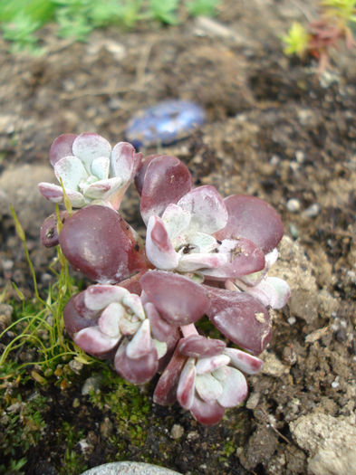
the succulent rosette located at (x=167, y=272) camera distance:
15 cm
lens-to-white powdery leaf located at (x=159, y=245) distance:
15 cm
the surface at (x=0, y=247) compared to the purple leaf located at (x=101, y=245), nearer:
the purple leaf located at (x=101, y=245)
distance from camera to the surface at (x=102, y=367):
18 cm
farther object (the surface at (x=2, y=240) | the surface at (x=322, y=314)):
the surface at (x=2, y=240)
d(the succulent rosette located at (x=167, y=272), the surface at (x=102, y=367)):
4 cm
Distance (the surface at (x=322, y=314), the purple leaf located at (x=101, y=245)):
7 cm
